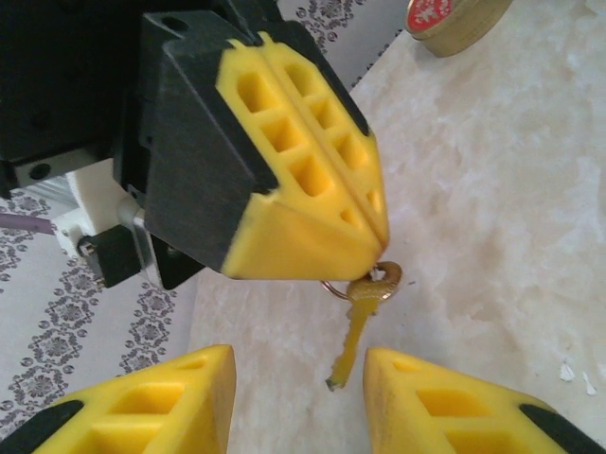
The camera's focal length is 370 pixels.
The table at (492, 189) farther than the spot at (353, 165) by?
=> 0.161 meters
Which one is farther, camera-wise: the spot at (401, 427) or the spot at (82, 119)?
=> the spot at (82, 119)
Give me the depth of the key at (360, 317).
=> 0.104 meters
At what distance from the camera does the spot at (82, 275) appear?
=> 0.657 meters
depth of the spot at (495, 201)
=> 0.259 meters
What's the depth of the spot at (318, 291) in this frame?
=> 0.399 meters
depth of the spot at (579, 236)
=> 0.206 meters
